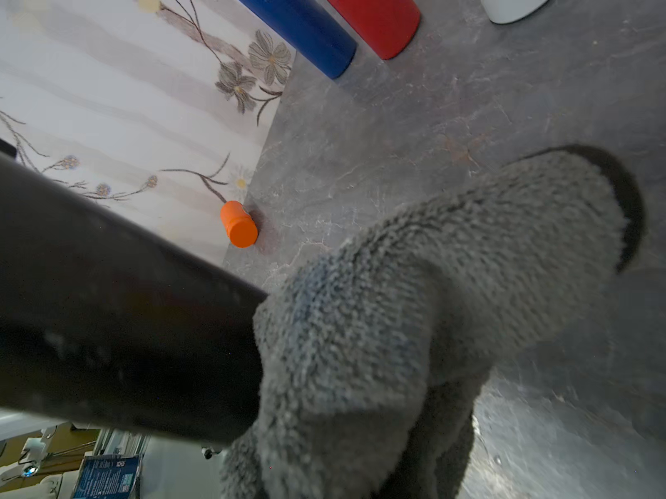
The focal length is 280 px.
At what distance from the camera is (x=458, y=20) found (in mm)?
291

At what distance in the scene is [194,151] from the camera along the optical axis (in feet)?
2.041

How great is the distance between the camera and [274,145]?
0.591 metres

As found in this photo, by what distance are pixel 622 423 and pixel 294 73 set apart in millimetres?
694

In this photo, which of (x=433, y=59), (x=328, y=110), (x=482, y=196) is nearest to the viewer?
(x=482, y=196)

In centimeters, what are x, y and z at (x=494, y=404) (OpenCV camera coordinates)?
(10.3, 9.2, 18.2)

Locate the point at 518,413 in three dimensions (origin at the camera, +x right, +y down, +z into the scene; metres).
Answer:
(0.112, 0.092, 0.172)

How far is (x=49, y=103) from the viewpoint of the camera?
483 millimetres

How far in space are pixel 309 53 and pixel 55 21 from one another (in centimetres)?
44.5

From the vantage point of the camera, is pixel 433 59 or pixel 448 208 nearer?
pixel 448 208

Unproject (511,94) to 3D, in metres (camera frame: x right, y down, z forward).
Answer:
(0.145, -0.118, 0.227)

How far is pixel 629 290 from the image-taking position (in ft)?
0.490

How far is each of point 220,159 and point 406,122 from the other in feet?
1.616

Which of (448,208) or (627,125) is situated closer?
(448,208)

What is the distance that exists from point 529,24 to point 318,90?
0.344 metres

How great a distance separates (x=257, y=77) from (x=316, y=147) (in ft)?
1.125

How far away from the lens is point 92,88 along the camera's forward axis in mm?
507

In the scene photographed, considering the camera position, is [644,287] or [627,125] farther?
[627,125]

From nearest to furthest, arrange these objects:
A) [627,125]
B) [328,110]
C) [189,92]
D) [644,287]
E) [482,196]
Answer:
[482,196] < [644,287] < [627,125] < [328,110] < [189,92]

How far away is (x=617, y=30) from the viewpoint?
0.599ft

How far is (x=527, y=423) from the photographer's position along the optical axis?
168mm

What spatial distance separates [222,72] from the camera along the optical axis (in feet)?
2.005

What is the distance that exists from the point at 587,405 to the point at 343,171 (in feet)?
1.019
